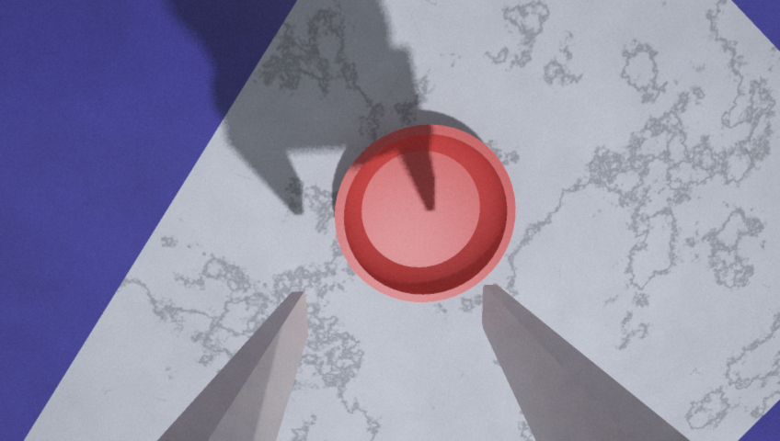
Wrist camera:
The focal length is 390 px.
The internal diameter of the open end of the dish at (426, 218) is 8.3 cm.
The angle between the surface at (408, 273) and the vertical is 38°.
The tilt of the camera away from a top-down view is 14°.
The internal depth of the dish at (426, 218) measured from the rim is 1.7 cm.
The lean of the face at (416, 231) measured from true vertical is 90°.
